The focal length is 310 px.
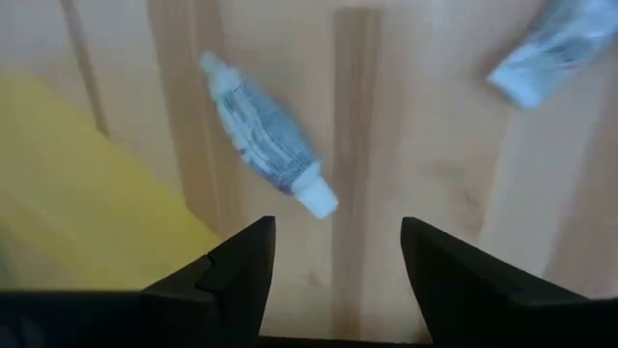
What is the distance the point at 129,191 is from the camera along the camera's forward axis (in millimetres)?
193

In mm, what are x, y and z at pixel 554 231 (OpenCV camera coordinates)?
(148, 34, 186)

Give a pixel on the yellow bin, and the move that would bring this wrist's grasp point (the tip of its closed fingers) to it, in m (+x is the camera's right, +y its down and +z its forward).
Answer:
(67, 193), offset (-0.163, -0.007, 0.086)

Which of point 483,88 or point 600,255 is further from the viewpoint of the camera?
point 600,255

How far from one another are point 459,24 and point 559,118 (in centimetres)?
7.3

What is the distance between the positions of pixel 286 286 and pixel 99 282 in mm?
137

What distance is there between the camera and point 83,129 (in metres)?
0.179

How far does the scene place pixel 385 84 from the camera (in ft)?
0.520

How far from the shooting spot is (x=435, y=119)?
0.164m

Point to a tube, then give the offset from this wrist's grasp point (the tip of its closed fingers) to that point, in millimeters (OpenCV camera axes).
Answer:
(266,135), offset (-32, -38, 46)

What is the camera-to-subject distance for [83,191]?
194 mm

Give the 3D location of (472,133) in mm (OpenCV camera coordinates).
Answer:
(87, -22, 166)

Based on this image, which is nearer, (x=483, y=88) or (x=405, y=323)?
(x=483, y=88)

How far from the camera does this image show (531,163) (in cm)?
17.0

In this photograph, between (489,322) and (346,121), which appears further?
(346,121)

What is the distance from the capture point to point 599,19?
0.431 feet

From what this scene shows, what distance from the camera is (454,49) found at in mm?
150

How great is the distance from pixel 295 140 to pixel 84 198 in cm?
14.4

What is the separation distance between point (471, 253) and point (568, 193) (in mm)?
148
